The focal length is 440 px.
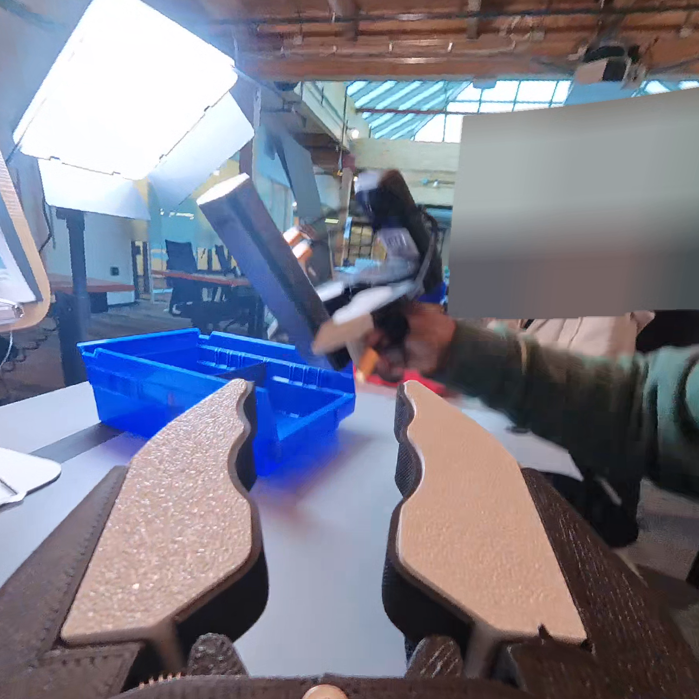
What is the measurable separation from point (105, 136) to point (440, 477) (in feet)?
2.597

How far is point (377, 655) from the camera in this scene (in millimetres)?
245

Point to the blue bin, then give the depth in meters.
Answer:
[196, 380], 0.450 meters

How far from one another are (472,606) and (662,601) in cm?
40.8

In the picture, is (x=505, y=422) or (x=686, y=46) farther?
(x=686, y=46)

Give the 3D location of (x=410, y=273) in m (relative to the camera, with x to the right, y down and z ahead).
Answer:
(0.052, -0.062, 0.404)

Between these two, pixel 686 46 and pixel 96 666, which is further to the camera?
pixel 686 46

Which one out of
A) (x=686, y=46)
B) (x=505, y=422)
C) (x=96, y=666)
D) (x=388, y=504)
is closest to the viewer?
(x=96, y=666)

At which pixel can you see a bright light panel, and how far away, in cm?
(128, 82), 62.5 cm

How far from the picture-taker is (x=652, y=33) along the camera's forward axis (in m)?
4.518

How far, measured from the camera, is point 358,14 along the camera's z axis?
488.7 centimetres

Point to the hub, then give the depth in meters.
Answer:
(263, 256), 0.325 meters

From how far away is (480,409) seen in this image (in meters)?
0.799

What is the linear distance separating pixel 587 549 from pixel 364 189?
37.1 cm

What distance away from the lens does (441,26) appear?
16.206 feet

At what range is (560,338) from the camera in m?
1.000

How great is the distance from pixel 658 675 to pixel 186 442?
91mm

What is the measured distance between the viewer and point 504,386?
449 mm

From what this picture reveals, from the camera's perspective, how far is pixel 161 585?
0.061 metres

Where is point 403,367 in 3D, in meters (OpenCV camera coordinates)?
(0.052, 0.021, 0.434)
